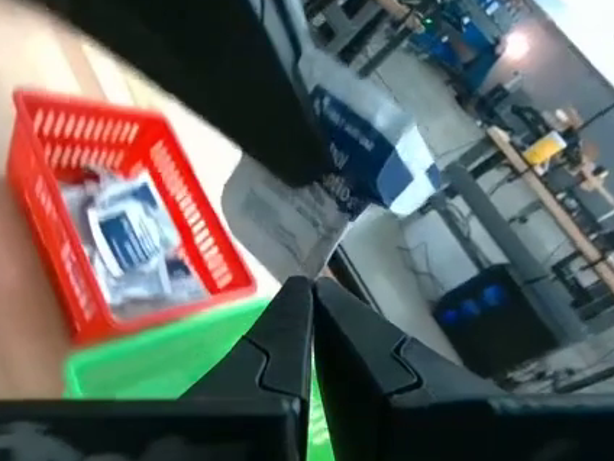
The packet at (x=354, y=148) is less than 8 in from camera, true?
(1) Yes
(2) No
1
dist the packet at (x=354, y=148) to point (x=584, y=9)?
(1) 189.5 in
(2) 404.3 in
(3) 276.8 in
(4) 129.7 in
1
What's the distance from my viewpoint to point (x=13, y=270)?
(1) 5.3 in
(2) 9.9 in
2
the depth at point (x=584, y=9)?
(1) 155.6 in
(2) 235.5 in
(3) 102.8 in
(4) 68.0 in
1
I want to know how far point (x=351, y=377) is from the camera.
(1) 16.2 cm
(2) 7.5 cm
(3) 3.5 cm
2
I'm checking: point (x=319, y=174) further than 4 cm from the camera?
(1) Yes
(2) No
1
